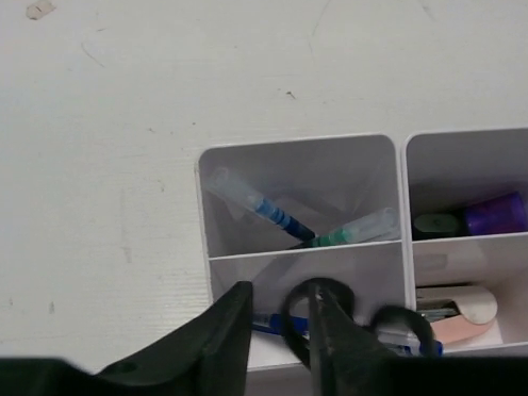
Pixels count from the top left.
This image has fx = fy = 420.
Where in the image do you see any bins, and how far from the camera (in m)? (x=302, y=144), 0.20 metres
